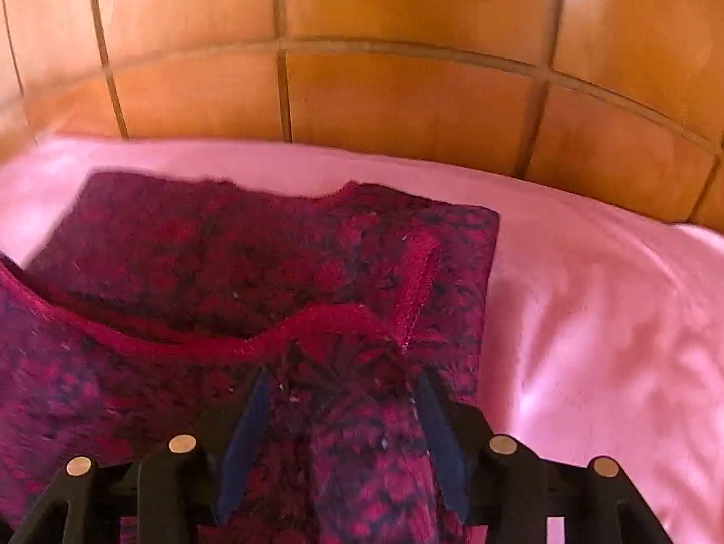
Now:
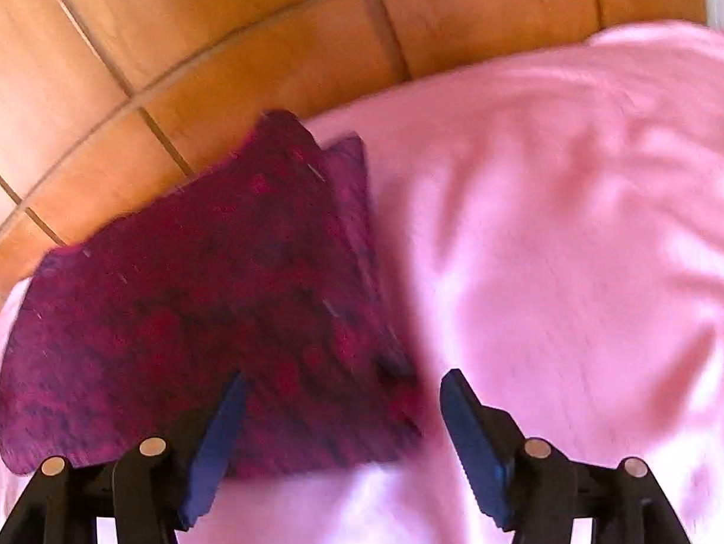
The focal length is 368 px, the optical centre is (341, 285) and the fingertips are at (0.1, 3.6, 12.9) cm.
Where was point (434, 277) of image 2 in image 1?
[520, 392]
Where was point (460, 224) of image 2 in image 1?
[547, 356]
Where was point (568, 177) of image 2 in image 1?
[627, 353]
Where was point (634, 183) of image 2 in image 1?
[666, 383]
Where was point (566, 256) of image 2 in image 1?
[603, 418]
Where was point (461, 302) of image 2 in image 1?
[530, 421]
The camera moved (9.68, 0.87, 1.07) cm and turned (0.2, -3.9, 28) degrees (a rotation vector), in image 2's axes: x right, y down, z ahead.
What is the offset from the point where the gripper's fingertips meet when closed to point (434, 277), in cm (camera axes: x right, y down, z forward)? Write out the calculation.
Match in image 1: (520, 392)
Lens distortion: too large to triangulate
Depth ≈ 19.6 cm
Right of the camera = (x - centre x) × depth / focal length = (434 - 341) × 19.6 / 368 = 5.0 cm
Down from the camera = (y - centre y) × depth / focal length = (277 - 285) × 19.6 / 368 = -0.4 cm
From the fingertips = (right, down, depth) - fingertips = (5.0, -0.4, 19.6) - (0.1, 3.6, 12.9) = (4.9, -4.0, 6.7) cm
Between the fingers? no
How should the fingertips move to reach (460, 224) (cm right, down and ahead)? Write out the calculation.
Match in image 1: (547, 356)
Lens distortion: too large to triangulate
Depth ≈ 21.3 cm
Right of the camera ≈ 7.2 cm
Down from the camera ≈ -3.7 cm
From the fingertips = (right, down, depth) - fingertips = (7.2, -3.7, 21.3) - (0.1, 3.6, 12.9) = (7.1, -7.3, 8.4) cm
Between the fingers? no
